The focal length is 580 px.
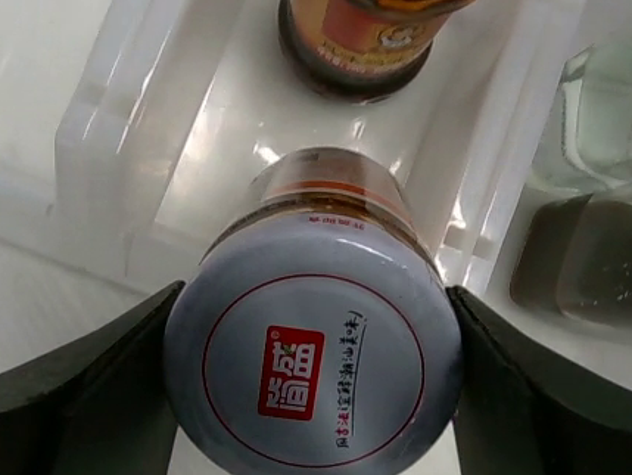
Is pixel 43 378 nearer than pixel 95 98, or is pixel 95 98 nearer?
pixel 43 378

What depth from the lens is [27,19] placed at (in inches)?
9.81

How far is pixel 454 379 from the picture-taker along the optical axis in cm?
11.1

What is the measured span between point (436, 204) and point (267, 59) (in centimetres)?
11.0

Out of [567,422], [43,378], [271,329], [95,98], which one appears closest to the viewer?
[567,422]

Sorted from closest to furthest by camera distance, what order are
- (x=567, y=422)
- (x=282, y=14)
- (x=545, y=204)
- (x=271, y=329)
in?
(x=567, y=422), (x=271, y=329), (x=282, y=14), (x=545, y=204)

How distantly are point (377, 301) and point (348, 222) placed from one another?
1.6cm

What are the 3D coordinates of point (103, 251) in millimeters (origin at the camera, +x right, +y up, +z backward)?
(-74, -5, -206)

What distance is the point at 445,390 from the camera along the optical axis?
0.110 m

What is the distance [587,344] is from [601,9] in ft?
0.488

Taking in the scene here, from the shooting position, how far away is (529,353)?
96 mm

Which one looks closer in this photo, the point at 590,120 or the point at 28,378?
the point at 28,378

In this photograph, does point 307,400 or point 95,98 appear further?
point 95,98

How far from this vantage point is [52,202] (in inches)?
8.05

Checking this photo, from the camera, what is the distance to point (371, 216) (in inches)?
4.56

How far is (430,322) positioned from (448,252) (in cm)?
8.0

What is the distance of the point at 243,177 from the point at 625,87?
170mm

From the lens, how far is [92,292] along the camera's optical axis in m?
0.249

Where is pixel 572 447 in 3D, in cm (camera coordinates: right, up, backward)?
(2.9, -2.4, -6.4)

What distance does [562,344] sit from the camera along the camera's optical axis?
0.265 metres

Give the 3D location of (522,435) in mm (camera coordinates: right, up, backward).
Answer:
(30, -28, -81)

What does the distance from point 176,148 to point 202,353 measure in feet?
0.502

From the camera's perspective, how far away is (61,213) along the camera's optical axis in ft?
0.652
